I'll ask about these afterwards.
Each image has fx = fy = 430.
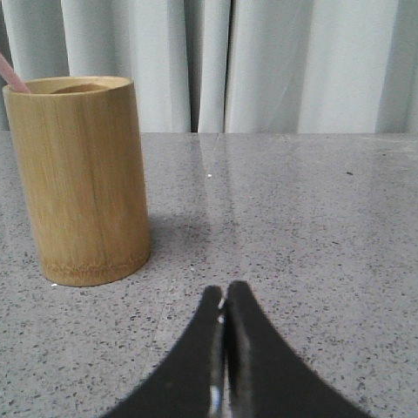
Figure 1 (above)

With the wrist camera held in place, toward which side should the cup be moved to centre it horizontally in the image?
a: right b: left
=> a
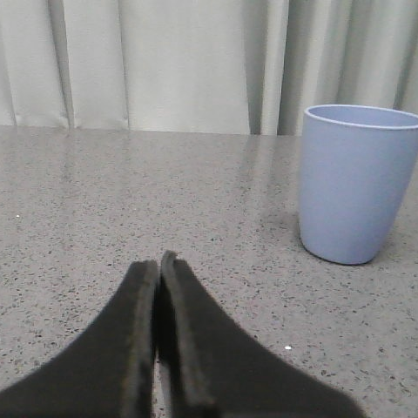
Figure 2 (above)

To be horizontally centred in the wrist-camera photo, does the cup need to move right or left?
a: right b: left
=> b
